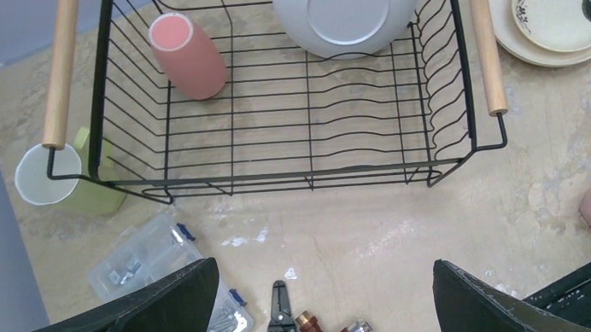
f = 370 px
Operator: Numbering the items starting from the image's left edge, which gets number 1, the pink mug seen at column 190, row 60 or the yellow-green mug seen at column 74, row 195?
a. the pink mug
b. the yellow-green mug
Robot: b.
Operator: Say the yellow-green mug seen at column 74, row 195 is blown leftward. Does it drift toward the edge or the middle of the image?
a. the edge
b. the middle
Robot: a.
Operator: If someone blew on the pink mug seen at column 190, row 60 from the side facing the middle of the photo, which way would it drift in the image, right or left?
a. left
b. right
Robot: a.
